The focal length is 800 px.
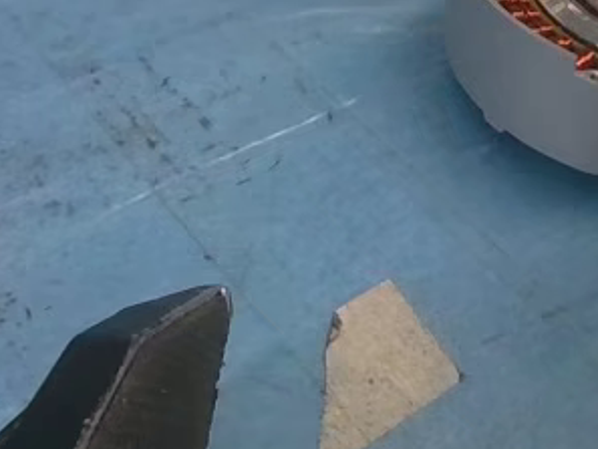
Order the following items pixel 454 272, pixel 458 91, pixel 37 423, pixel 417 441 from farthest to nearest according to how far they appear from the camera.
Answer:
pixel 458 91
pixel 454 272
pixel 417 441
pixel 37 423

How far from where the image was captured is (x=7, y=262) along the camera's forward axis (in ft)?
0.501

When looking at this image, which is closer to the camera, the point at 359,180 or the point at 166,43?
the point at 359,180

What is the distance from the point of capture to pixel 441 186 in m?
0.162

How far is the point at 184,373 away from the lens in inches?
3.50

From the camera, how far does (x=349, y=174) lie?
0.165m

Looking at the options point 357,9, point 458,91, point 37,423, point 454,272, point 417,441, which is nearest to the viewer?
point 37,423

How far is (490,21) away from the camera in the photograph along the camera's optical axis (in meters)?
0.152

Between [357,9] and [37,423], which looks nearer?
[37,423]

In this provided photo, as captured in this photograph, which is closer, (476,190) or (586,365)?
(586,365)

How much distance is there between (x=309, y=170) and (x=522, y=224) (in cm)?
4.5

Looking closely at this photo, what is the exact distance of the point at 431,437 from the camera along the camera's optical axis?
0.411ft

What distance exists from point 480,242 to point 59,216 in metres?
0.082

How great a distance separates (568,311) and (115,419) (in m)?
0.095

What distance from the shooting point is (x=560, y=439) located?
124mm

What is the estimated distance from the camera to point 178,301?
94mm

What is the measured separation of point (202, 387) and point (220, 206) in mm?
70

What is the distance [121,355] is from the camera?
3.07 inches

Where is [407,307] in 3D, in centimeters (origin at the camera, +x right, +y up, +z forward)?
(2.0, -1.5, 14.2)

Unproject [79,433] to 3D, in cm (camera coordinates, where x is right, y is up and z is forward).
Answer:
(-1.8, -1.8, 6.9)

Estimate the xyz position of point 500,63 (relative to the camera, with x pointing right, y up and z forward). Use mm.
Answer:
(40, 32, 152)

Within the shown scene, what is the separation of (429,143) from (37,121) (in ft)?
0.278

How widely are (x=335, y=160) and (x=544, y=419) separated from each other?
70 millimetres
